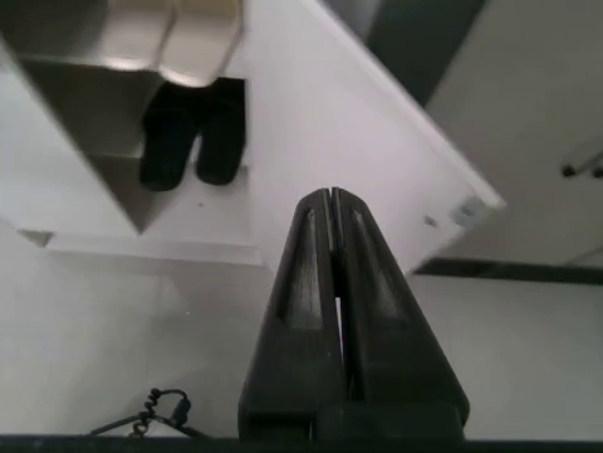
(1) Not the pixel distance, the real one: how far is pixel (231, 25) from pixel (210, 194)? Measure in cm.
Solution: 49.8 centimeters
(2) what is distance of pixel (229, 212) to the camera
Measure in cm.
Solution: 99.2 centimeters
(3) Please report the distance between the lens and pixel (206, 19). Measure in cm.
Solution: 54.0 centimeters
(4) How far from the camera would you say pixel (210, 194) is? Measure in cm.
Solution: 98.1 centimeters
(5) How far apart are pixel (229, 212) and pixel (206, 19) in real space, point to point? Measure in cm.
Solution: 51.3 centimeters
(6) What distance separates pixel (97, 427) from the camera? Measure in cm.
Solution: 88.1 centimeters
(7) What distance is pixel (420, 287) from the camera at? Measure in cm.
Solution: 112.6 centimeters
